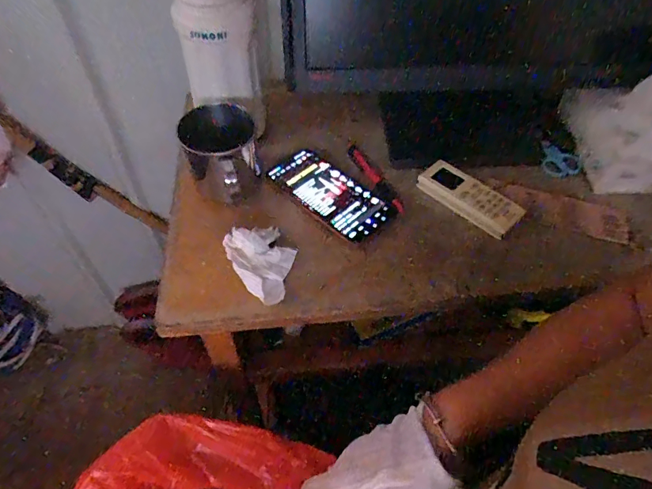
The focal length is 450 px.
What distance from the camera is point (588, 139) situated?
0.582m

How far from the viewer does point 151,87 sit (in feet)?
2.398

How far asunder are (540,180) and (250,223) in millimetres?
360

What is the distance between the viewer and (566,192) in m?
0.541

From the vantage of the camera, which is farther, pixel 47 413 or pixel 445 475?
pixel 47 413

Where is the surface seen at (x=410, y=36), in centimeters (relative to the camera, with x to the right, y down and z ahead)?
(8.2, -20.4, 43.5)

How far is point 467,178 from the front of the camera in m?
0.534

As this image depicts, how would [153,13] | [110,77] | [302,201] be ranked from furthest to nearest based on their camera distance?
[110,77], [153,13], [302,201]

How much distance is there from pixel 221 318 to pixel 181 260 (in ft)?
0.263

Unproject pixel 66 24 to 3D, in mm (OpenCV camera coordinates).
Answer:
(-375, -318, 643)

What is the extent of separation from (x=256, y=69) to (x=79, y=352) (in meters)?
0.972

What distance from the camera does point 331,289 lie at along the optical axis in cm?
46.3

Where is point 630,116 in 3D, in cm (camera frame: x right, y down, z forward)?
(37.3, -15.7, 54.6)

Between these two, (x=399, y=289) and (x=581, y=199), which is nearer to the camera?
(x=399, y=289)

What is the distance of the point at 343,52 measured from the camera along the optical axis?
1.663 ft

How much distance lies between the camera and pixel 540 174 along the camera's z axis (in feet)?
1.834

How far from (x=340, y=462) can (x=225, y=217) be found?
28.3 centimetres

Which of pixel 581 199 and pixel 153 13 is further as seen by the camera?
pixel 153 13

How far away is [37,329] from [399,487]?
1059mm

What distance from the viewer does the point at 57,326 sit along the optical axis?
3.639ft

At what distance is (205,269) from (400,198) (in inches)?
9.41

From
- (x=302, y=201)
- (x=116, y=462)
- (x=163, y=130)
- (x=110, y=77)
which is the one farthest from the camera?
(x=163, y=130)

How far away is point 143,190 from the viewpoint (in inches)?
34.17
